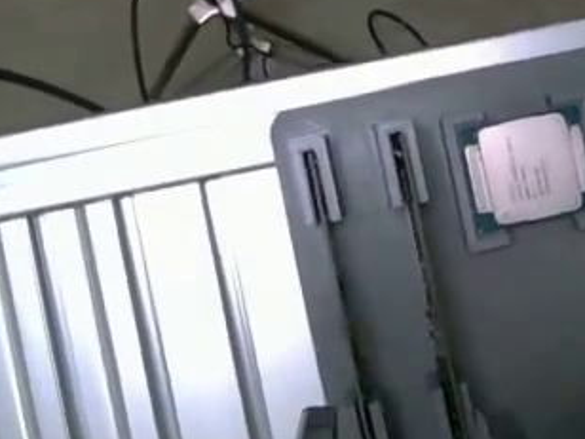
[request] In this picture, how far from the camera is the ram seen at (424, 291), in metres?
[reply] 0.322 m
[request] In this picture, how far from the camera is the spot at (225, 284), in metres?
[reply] 0.339 m
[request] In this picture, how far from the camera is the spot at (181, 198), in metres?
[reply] 0.338 m
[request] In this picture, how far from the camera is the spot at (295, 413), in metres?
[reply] 0.340 m
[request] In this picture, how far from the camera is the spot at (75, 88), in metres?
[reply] 1.199 m
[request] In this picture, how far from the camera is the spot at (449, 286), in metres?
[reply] 0.324 m
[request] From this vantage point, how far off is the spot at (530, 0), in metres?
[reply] 1.142 m
